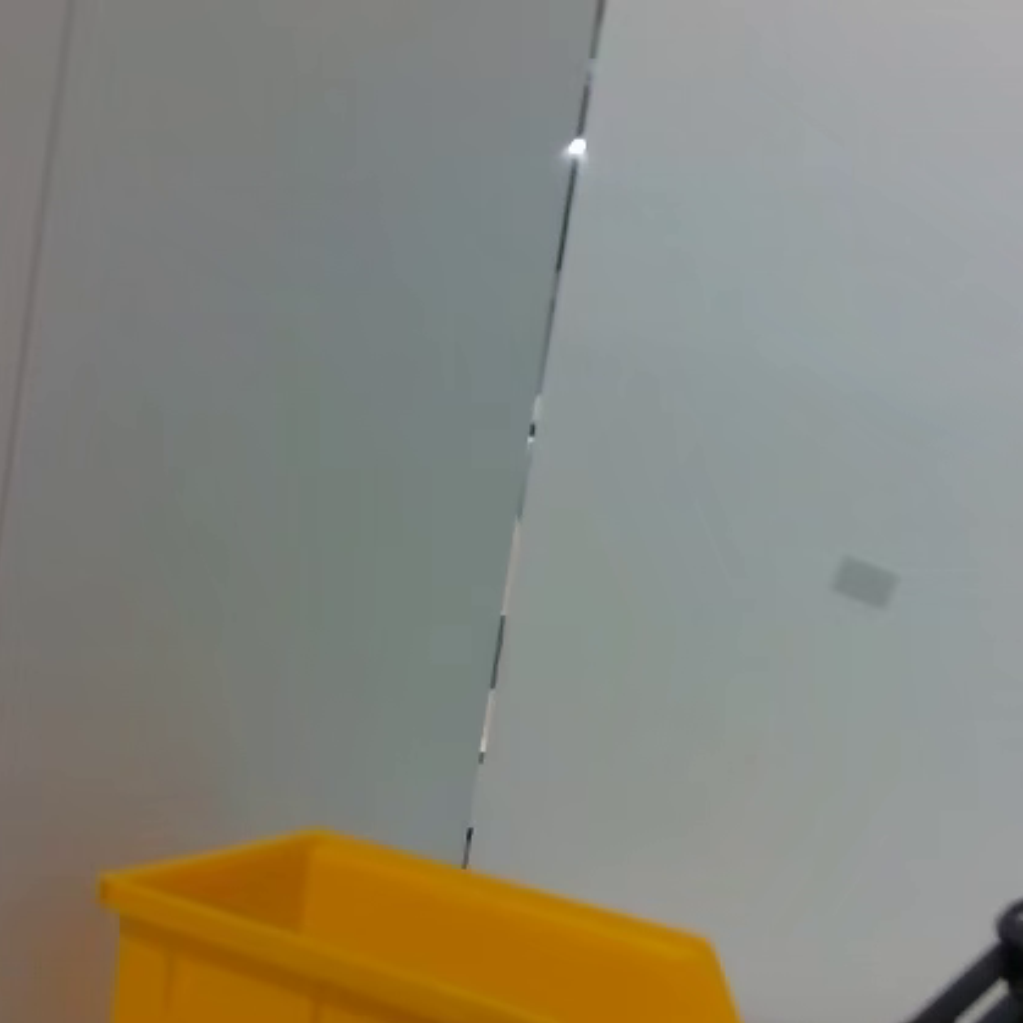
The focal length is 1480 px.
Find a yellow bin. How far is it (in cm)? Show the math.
Pixel: (277, 953)
Endpoints: (115, 1002), (731, 1002)
Size in the image = 731 - 115 = 616 px
Physical size: about 22.2 cm
Distance = focal length * physical size / size in the image = 1480 * 22.2 / 616 = 53.3 cm
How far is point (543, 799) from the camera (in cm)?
86.9
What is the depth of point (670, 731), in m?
0.84
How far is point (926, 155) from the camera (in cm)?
78.9
